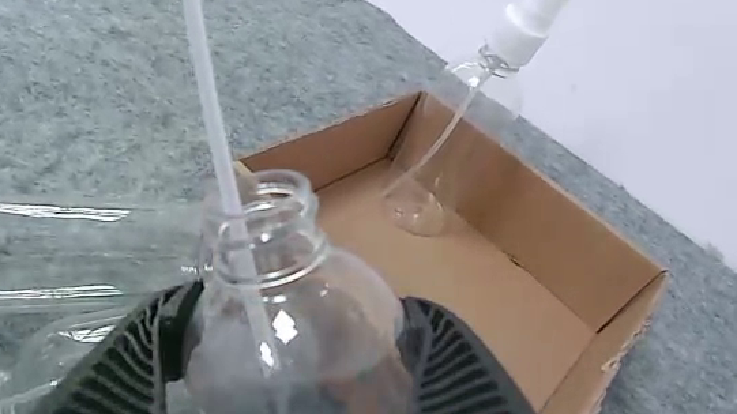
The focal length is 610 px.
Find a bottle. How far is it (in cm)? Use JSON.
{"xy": [429, 177], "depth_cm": 32.5}
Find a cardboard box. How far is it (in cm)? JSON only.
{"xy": [553, 292], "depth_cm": 34.0}
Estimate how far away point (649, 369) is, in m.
0.323
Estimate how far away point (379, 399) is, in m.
0.114
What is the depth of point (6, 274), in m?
0.239
